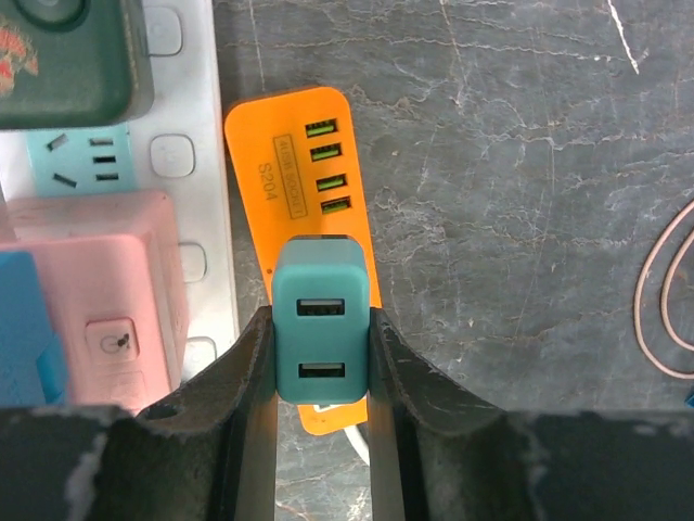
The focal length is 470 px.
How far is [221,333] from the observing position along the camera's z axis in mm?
198

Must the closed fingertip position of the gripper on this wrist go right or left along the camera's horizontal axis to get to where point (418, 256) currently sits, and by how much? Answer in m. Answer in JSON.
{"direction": "right", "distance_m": 0.044}

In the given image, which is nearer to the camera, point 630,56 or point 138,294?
point 138,294

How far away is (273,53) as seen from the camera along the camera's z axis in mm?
196

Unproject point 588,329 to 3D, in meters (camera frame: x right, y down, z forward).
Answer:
(0.152, 0.043, 0.299)

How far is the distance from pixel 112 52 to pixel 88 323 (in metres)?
0.068

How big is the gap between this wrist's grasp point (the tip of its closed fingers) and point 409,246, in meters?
0.106

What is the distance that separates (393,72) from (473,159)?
0.060 metres

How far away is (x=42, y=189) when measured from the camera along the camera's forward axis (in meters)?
0.162

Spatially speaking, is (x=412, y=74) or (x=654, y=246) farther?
(x=654, y=246)

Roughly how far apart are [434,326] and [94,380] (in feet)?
0.597

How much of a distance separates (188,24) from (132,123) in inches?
1.53

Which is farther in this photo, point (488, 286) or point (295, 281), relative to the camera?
point (488, 286)

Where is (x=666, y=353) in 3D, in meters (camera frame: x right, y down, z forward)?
(0.219, 0.064, 0.326)

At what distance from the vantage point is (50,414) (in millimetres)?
34

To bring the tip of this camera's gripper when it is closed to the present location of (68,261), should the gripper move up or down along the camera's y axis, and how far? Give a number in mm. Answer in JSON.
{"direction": "up", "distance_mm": 19}

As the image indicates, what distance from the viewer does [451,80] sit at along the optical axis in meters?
0.221

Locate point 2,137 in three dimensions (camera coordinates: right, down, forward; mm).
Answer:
(-117, -42, 154)

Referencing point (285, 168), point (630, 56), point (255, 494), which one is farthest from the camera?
point (630, 56)

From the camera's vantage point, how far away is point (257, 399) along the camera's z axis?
0.267ft

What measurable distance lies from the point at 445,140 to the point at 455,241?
0.175 ft

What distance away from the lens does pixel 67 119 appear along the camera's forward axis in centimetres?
10.8

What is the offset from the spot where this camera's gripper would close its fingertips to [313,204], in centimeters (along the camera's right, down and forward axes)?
(-0.6, -4.2, 4.1)

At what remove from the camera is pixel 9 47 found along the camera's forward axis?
0.323 feet

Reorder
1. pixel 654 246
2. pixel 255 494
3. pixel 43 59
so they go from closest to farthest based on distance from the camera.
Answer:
pixel 255 494 → pixel 43 59 → pixel 654 246

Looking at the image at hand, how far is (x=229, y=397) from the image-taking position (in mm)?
82

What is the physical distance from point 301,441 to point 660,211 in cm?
25.1
